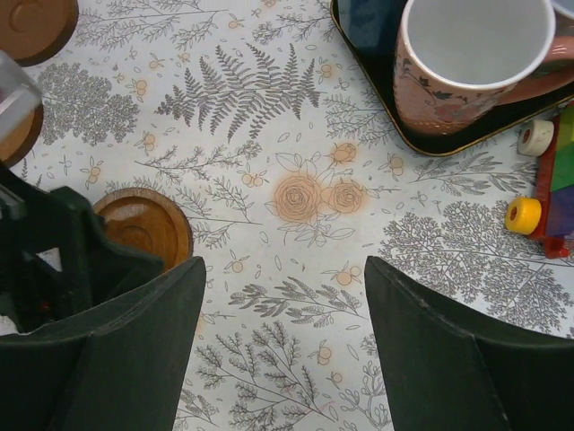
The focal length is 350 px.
Input: How much jaw opening does the yellow wheel seen at (525, 210) require? Roughly is fine.
Output: The width across the yellow wheel seen at (525, 210) works out to 23 mm.
Input: How far does the camera sit from the dark tray seen at (500, 118)? Roughly is fine.
Output: Relative to the camera, the dark tray seen at (500, 118) sits at a depth of 266 mm.
Input: Estimate, in the real 3D scene, the distance from the yellow wheel seen at (525, 210) to the reddish-brown coaster seen at (37, 27). Roughly is fine.
Output: The 3D distance between the yellow wheel seen at (525, 210) and the reddish-brown coaster seen at (37, 27) comes to 489 mm.
Input: what depth is the yellow wheel seen at (525, 210) at
Roughly is fine.
Output: Measured from the camera, the yellow wheel seen at (525, 210) is 251 mm away.
Input: So how far away from us is the reddish-brown coaster seen at (37, 27) in this picture? Roughly is fine.
Output: The scene depth at the reddish-brown coaster seen at (37, 27) is 366 mm.
